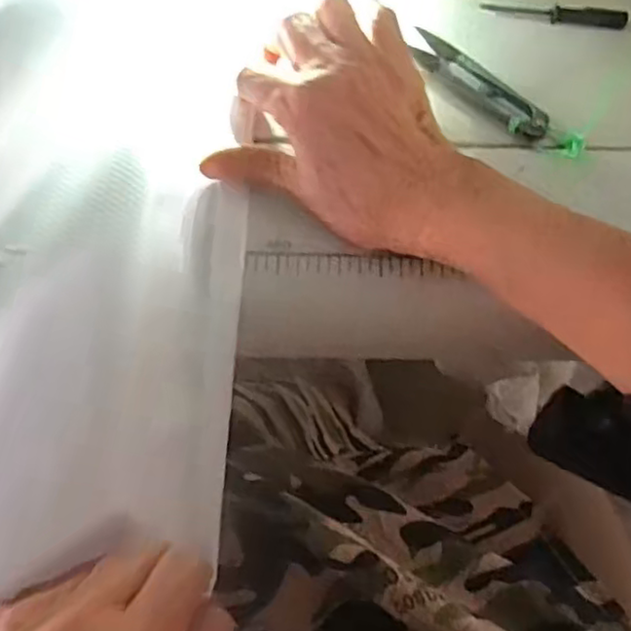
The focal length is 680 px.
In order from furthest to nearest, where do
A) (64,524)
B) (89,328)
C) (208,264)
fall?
(208,264)
(89,328)
(64,524)

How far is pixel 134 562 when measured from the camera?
0.828 feet

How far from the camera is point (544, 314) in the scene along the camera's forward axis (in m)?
0.288

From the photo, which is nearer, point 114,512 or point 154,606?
point 154,606

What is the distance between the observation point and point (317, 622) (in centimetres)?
44.7

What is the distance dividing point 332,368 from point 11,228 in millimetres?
481

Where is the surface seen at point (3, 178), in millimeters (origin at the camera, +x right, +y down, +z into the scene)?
(-144, -64, 322)

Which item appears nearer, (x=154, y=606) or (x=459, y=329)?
(x=154, y=606)

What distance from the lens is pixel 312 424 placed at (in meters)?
0.676

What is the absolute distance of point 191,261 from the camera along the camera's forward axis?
0.323 m

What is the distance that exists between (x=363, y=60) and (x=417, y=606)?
303mm

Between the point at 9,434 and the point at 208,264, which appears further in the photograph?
the point at 208,264

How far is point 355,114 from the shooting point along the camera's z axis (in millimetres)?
300

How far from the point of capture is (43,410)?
0.273 meters

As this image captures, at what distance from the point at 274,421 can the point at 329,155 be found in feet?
1.142

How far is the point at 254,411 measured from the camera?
570mm

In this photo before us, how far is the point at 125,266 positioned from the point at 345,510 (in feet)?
0.859

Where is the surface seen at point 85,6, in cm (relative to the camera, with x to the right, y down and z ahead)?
(-11.7, -15.9, 35.1)

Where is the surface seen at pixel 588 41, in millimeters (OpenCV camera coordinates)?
(155, -155, 367)

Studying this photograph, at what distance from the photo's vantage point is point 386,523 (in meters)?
0.479

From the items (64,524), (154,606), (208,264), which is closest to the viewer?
(154,606)

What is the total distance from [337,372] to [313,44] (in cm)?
50.2

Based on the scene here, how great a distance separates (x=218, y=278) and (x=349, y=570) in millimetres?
212
